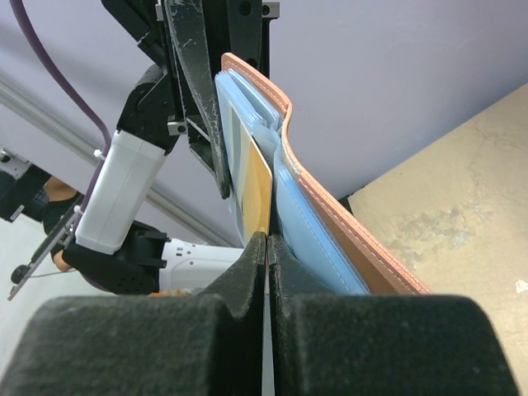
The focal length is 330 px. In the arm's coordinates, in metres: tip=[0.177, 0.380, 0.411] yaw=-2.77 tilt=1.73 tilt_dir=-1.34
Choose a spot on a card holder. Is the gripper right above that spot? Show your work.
Card holder: pixel (384, 274)
Spot straight below the gripper: (266, 236)
Offset right in the image ≈ 0.047 m
Offset up in the image ≈ -0.052 m
Image right, in the arm's axes = (cos(yaw), sin(yaw)) = (cos(-2.77), sin(-2.77)) = (-0.932, -0.363)
Image up, in the arm's axes = (-sin(yaw), cos(yaw)) = (0.363, -0.932)
Move = offset right × image right + offset up × image up = 0.047 × (-0.932, -0.363) + (-0.052) × (0.363, -0.932) = (-0.063, 0.031) m
New position = tip + move = (0.177, 0.380) + (-0.063, 0.031) = (0.114, 0.411) m
Length of the move = √((-0.063)² + 0.031²) = 0.070 m
Lined up (within 0.02 m)? 0.070 ≥ 0.02, so no
